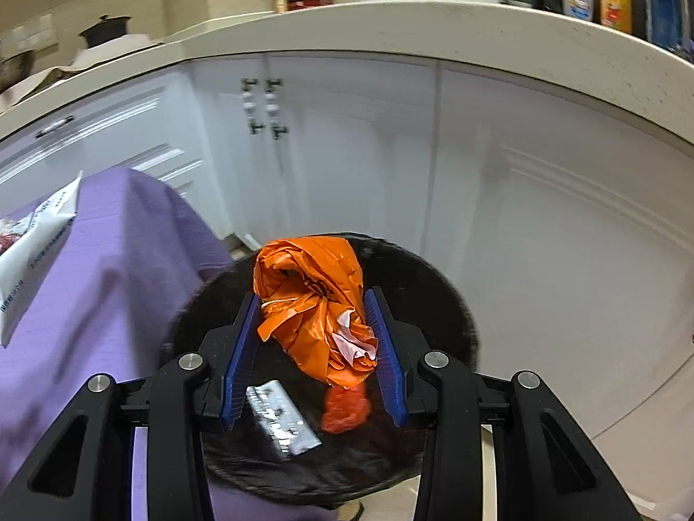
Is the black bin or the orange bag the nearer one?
The orange bag.

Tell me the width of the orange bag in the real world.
Close to 0.035 m.

